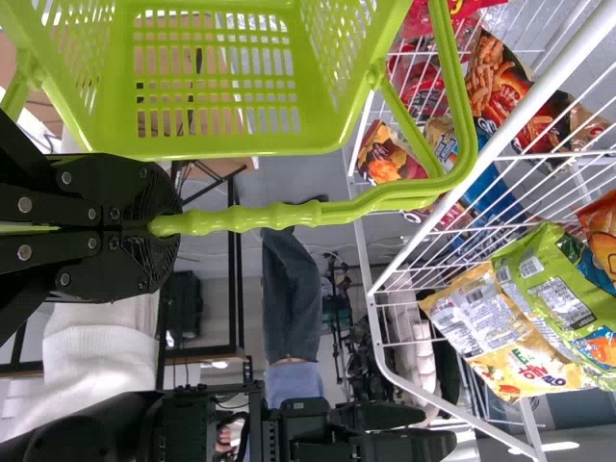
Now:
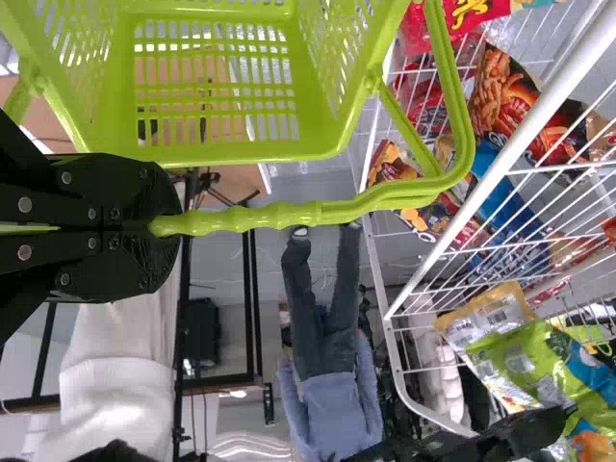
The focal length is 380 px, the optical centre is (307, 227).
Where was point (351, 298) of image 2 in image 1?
[333, 276]
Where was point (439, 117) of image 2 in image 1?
[431, 100]
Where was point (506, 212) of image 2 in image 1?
[490, 196]
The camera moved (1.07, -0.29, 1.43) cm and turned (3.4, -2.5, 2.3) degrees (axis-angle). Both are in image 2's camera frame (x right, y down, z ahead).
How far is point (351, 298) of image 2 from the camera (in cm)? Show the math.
In image 1: (333, 276)
Lens distortion: small
With the camera's turn undone = (333, 276) rotated by (-3.4, 2.5, -2.3) degrees = (352, 298)
Shift in x = 352 - 351 = 1 px, too small to triangulate
Depth ≈ 205.3 cm
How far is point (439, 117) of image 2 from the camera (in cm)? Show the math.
In image 1: (431, 100)
Lens distortion: small
With the camera's turn undone = (431, 100) rotated by (-3.4, 2.5, -2.3) degrees = (442, 118)
Shift in x = 442 - 439 = 3 px, too small to triangulate
Depth ≈ 67.6 cm
